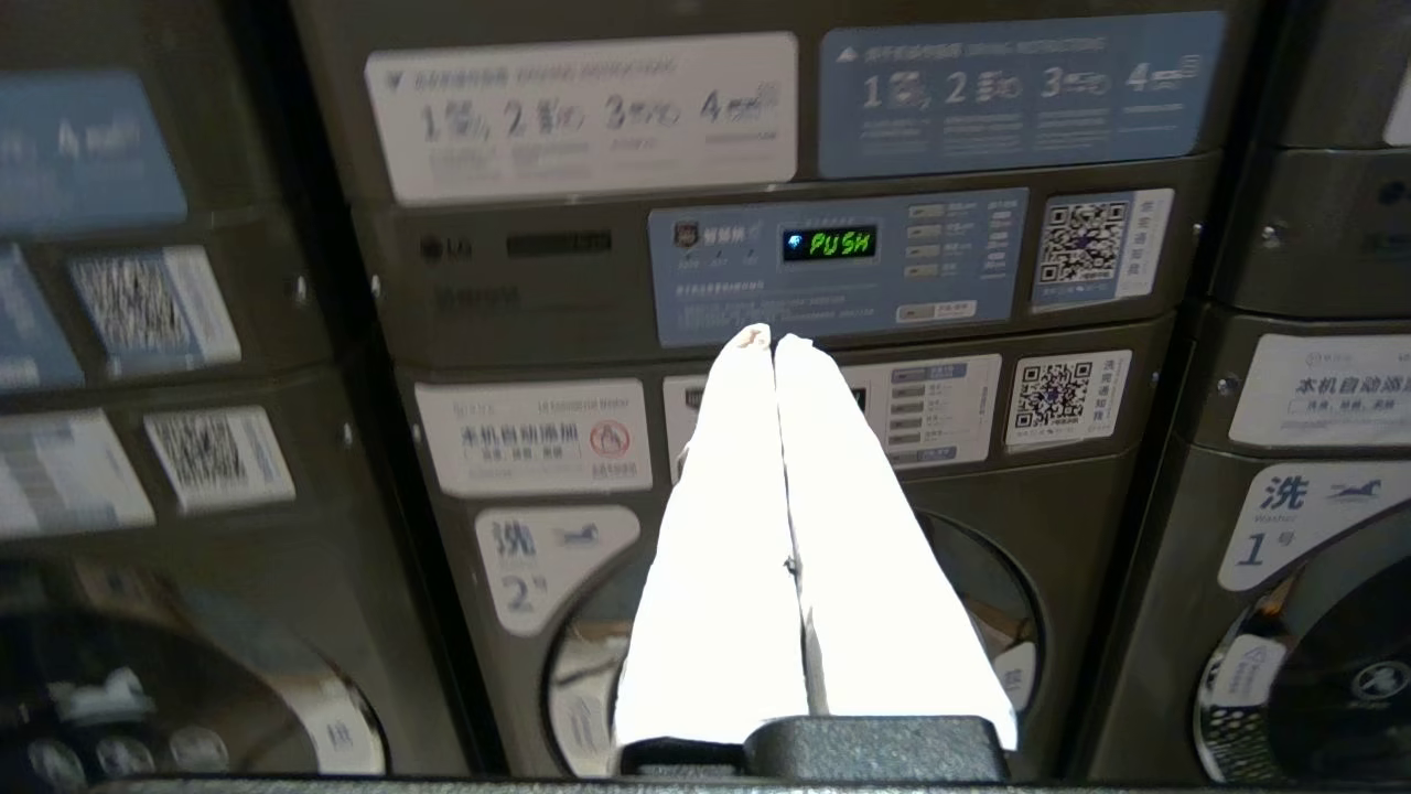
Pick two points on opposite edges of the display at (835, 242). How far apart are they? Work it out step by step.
True size: about 6.8 cm
Endpoints: (783, 245), (876, 241)
Apparent size = sqrt((876 - 783)^2 + (245 - 241)^2) = 93 px
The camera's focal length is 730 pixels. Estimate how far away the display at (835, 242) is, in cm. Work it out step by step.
Depth = focal length * true size / apparent size = 730 * 6.8 / 93 = 53.4 cm
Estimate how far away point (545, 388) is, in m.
0.577
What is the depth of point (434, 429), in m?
0.601
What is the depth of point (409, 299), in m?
0.544
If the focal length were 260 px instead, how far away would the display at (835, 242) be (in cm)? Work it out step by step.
Depth = focal length * true size / apparent size = 260 * 6.8 / 93 = 19.0 cm
